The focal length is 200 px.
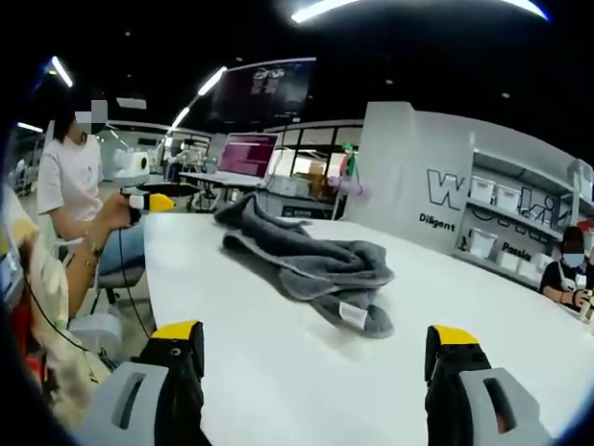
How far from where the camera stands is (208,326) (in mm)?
176

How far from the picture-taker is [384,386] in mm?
126

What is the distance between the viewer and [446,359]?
5.5 centimetres

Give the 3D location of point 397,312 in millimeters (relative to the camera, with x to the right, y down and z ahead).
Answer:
(155, 139, 267)

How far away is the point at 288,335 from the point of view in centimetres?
19.1

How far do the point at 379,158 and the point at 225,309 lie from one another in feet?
9.91

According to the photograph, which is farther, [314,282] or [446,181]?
[446,181]

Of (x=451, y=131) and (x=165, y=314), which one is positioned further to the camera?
(x=451, y=131)

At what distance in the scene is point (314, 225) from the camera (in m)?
0.91

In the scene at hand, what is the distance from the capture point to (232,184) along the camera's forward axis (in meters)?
0.73

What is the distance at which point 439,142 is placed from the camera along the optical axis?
85.30 inches

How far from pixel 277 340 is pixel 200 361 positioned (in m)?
0.12

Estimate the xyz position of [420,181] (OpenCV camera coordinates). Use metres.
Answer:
(1.682, -0.603, 2.391)

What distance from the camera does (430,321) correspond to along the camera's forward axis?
0.795 feet

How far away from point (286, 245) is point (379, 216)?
269.0 cm

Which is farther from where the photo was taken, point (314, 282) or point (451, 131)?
point (451, 131)

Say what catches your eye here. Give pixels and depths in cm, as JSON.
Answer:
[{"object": "white table", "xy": [280, 369], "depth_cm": 14.2}]

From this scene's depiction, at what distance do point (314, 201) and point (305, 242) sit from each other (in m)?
2.50
